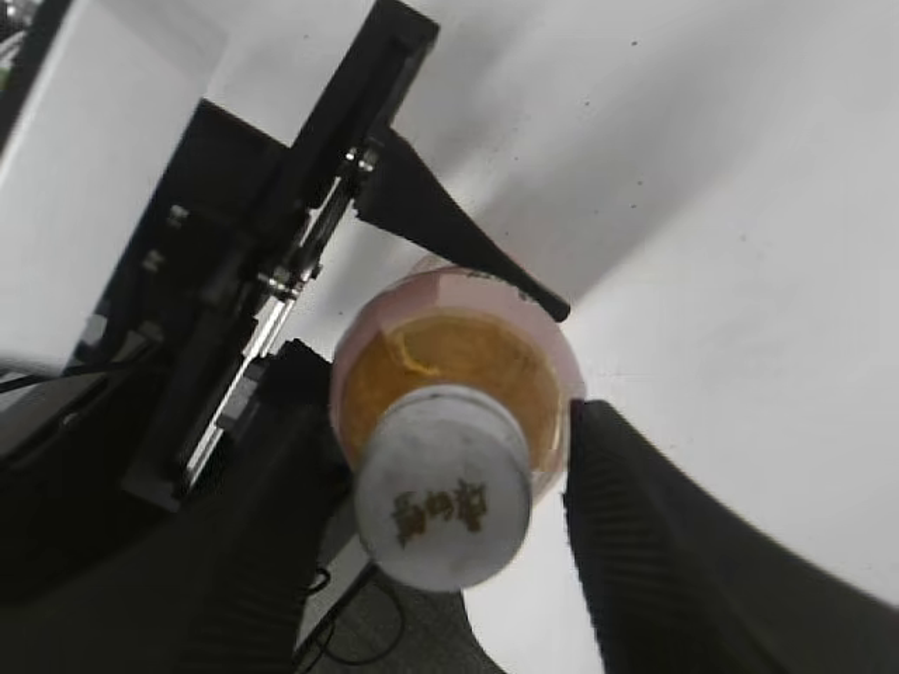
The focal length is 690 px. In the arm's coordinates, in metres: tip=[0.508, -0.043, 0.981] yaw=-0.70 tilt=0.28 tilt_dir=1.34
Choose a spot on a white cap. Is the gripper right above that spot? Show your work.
White cap: at (443, 485)
Where the gripper would land: (446, 455)
Gap right in the picture: about 0.002 m
Gap up in the picture: about 0.003 m
Picture right, in the arm's axes = (cos(yaw), sin(yaw)) = (cos(-0.70), sin(-0.70)) = (0.765, -0.644)
Picture up, in the arm's axes = (-sin(yaw), cos(yaw)) = (0.644, 0.765)
Move = gap right * picture right + gap up * picture up = 0.002 * (0.765, -0.644) + 0.003 * (0.644, 0.765) = (0.003, 0.001) m
Goal = tip + move = (0.508, -0.043) + (0.003, 0.001) = (0.511, -0.042) m
Distance to move = sqrt(0.003^2 + 0.001^2) = 0.003 m
Lined up (within 0.02 m)? 0.003 < 0.02, so yes
